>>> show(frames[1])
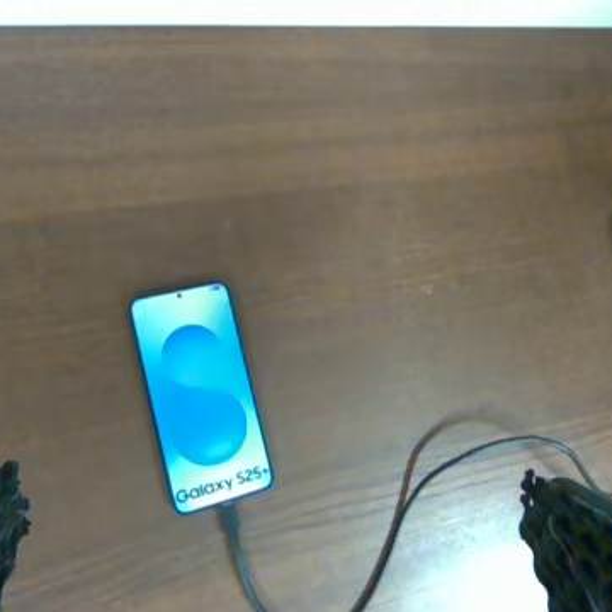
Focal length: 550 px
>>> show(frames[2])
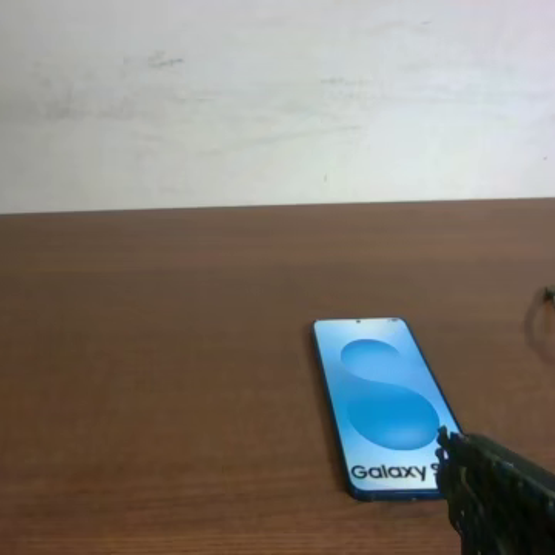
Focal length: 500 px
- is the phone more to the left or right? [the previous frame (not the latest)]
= left
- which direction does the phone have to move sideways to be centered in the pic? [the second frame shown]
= left
